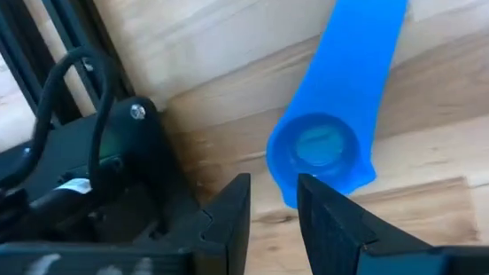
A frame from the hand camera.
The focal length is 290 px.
Prompt: What is the lateral distance, with direction, from the gripper tips to the small blue cup at pixel x=324, y=148?
Response: Right: 2.9 cm

Prompt: Tell me whether the jaws would still fall short of the small blue cup at pixel x=324, y=148 once pushed 2 cm along their axis. Reply YES or NO.
Response: YES

